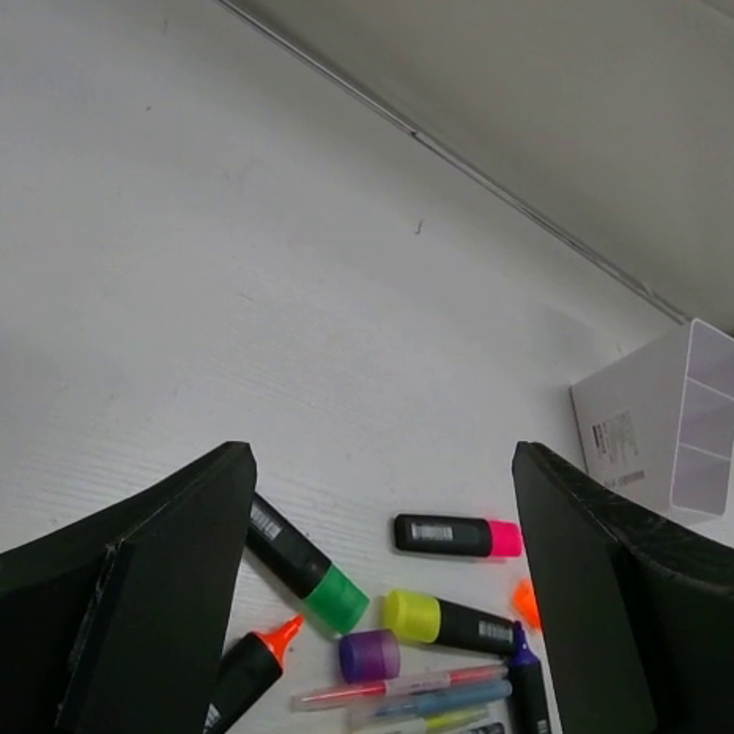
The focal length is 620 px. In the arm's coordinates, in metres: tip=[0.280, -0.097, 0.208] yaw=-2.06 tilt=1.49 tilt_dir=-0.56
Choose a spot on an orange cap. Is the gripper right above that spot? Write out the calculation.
Orange cap: at (522, 599)
Going straight down, the gripper lands at: (128, 610)
Gap right in the picture ≈ 0.262 m
Gap up in the picture ≈ 0.041 m
Picture right, in the arm's axes = (cos(yaw), sin(yaw)) = (cos(-2.06), sin(-2.06)) = (-0.470, -0.883)
Picture up, in the arm's axes = (-sin(yaw), cos(yaw)) = (0.883, -0.470)
Move = gap right · picture right + gap up · picture up = 0.262 · (-0.470, -0.883) + 0.041 · (0.883, -0.470) = (-0.087, -0.251) m
New position = tip + move = (0.280, -0.097) + (-0.087, -0.251) = (0.193, -0.348) m
Length of the move = √((-0.087)² + (-0.251)²) = 0.266 m
Lined up (within 0.02 m)? 0.266 ≥ 0.02, so no
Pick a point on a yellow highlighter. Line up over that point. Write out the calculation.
Yellow highlighter: at (427, 725)
Going straight down, the gripper lands at: (128, 610)
Gap right in the picture ≈ 0.178 m
Gap up in the picture ≈ -0.040 m
Picture right, in the arm's axes = (cos(yaw), sin(yaw)) = (cos(-2.06), sin(-2.06)) = (-0.470, -0.883)
Picture up, in the arm's axes = (-sin(yaw), cos(yaw)) = (0.883, -0.470)
Move = gap right · picture right + gap up · picture up = 0.178 · (-0.470, -0.883) + (-0.040) · (0.883, -0.470) = (-0.119, -0.138) m
New position = tip + move = (0.280, -0.097) + (-0.119, -0.138) = (0.161, -0.235) m
Length of the move = √((-0.119)² + (-0.138)²) = 0.182 m
Lined up before moving (within 0.02 m)? 0.182 ≥ 0.02, so no
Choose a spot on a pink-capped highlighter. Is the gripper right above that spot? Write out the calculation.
Pink-capped highlighter: at (424, 534)
Going straight down, the gripper lands at: (128, 610)
Gap right in the picture ≈ 0.167 m
Gap up in the picture ≈ 0.067 m
Picture right, in the arm's axes = (cos(yaw), sin(yaw)) = (cos(-2.06), sin(-2.06)) = (-0.470, -0.883)
Picture up, in the arm's axes = (-sin(yaw), cos(yaw)) = (0.883, -0.470)
Move = gap right · picture right + gap up · picture up = 0.167 · (-0.470, -0.883) + 0.067 · (0.883, -0.470) = (-0.019, -0.179) m
New position = tip + move = (0.280, -0.097) + (-0.019, -0.179) = (0.261, -0.276) m
Length of the move = √((-0.019)² + (-0.179)²) = 0.180 m
Lined up (within 0.02 m)? 0.180 ≥ 0.02, so no
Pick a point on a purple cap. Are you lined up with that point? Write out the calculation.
Purple cap: at (367, 654)
Going straight down, the gripper lands at: (128, 610)
Gap right in the picture ≈ 0.127 m
Gap up in the picture ≈ -0.008 m
Picture right, in the arm's axes = (cos(yaw), sin(yaw)) = (cos(-2.06), sin(-2.06)) = (-0.470, -0.883)
Picture up, in the arm's axes = (-sin(yaw), cos(yaw)) = (0.883, -0.470)
Move = gap right · picture right + gap up · picture up = 0.127 · (-0.470, -0.883) + (-0.008) · (0.883, -0.470) = (-0.067, -0.108) m
New position = tip + move = (0.280, -0.097) + (-0.067, -0.108) = (0.213, -0.205) m
Length of the move = √((-0.067)² + (-0.108)²) = 0.127 m
Lined up (within 0.02 m)? 0.127 ≥ 0.02, so no
